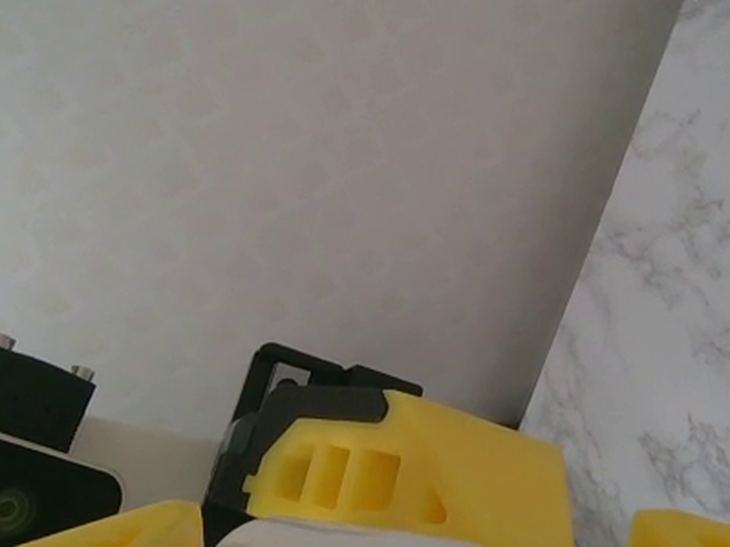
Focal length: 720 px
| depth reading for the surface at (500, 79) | 67.5 cm. |
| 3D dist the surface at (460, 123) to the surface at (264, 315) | 25.8 cm. |
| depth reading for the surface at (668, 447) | 52.7 cm. |
